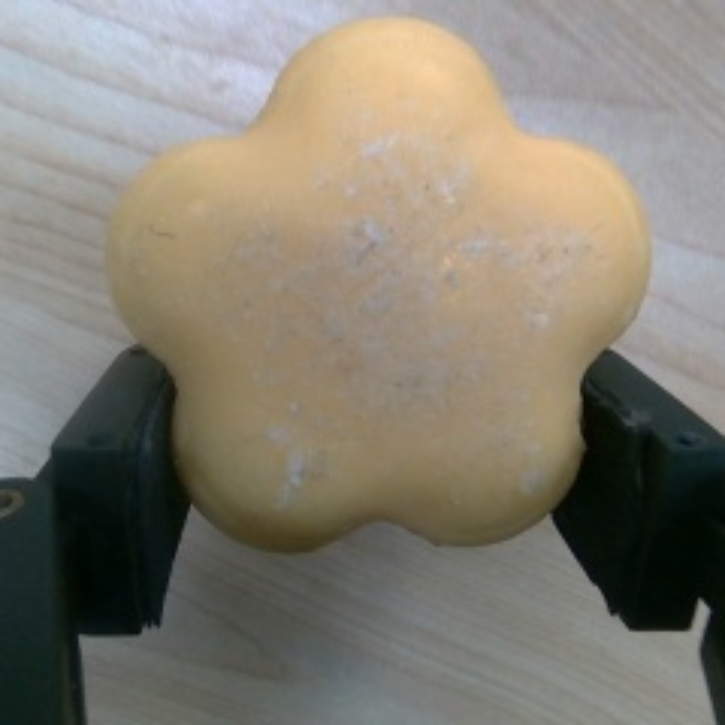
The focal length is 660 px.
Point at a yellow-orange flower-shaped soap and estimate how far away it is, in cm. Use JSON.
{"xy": [382, 285], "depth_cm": 6.6}
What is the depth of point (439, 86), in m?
0.064
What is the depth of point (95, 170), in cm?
11.7
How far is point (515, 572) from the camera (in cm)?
13.8
